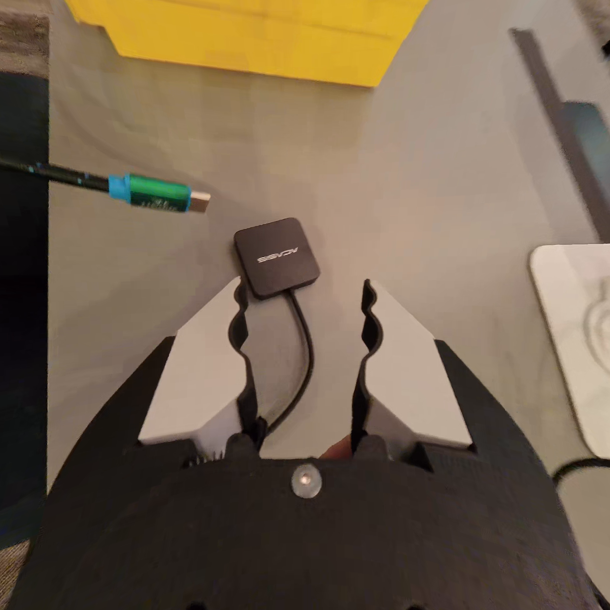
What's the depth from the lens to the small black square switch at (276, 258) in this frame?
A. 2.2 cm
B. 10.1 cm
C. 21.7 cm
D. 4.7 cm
C
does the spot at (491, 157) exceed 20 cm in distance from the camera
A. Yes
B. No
A
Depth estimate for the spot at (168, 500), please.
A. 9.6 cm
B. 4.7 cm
B
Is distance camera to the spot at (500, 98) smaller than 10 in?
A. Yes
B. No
B
